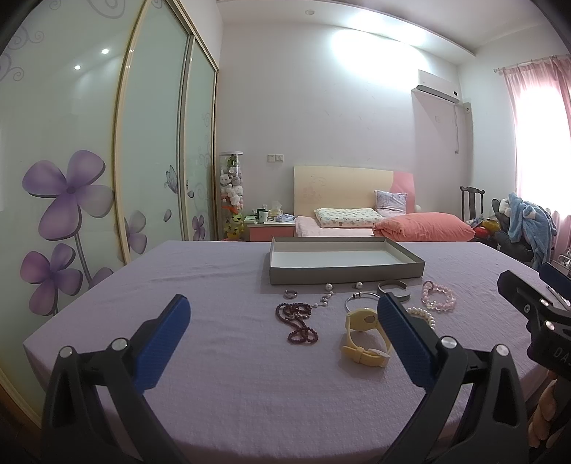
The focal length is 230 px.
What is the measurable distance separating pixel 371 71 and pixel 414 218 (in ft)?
6.64

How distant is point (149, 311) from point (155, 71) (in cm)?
138.6

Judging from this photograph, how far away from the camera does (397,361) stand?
20.7 centimetres

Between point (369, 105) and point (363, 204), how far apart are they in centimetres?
121.0

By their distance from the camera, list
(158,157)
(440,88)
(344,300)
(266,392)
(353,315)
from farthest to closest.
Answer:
(440,88) > (158,157) > (344,300) > (353,315) > (266,392)

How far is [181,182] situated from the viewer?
1.54 meters

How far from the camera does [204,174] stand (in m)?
2.06

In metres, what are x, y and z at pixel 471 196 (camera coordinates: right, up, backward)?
(2.313, 0.444, -2.056)

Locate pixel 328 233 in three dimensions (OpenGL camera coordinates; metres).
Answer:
(0.354, -0.012, -1.841)

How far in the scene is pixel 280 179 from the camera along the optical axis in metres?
2.42

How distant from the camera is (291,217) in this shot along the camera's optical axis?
233.4 centimetres

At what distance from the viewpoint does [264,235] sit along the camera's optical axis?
86.72 inches

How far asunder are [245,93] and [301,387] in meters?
2.68

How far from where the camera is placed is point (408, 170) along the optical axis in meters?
2.43

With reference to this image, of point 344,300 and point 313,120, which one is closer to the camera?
point 344,300

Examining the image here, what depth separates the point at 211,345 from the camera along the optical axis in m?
0.24

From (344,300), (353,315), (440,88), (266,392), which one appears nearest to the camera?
(266,392)

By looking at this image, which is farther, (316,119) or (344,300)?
(316,119)

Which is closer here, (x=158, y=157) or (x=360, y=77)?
(x=158, y=157)

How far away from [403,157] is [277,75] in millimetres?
1788

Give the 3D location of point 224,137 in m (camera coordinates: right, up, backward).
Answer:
(-0.680, 1.054, -2.291)

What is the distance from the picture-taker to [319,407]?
16.1 cm

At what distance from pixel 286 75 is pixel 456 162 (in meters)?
2.56
